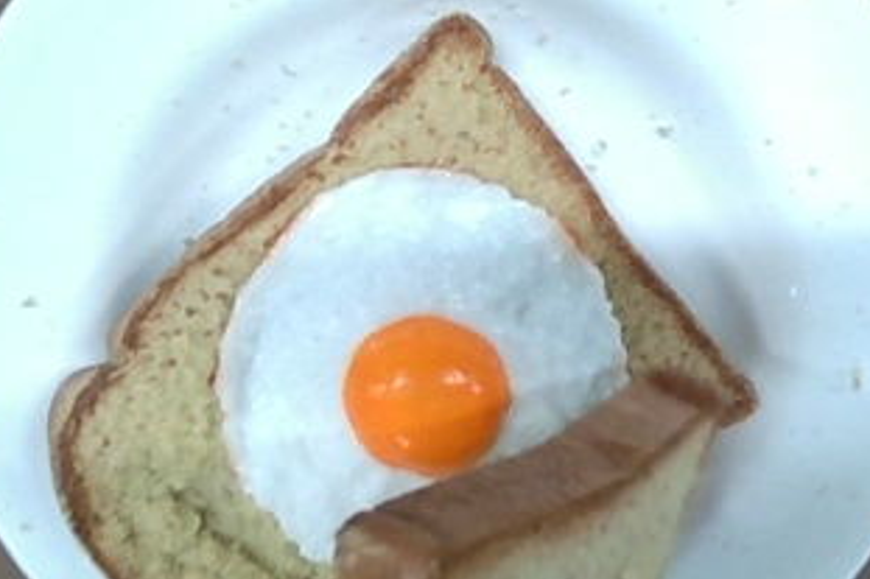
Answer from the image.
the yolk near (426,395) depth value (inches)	8.7
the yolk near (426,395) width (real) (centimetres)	3.4
